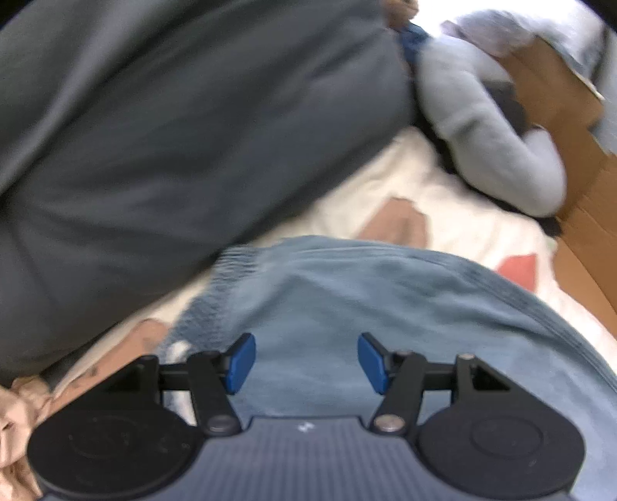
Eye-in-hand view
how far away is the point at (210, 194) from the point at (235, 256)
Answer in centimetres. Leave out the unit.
7.2
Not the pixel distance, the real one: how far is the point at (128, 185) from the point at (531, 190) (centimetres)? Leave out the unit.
39.0
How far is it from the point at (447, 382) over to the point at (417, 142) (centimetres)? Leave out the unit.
31.7
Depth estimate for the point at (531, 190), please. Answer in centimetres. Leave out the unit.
23.3
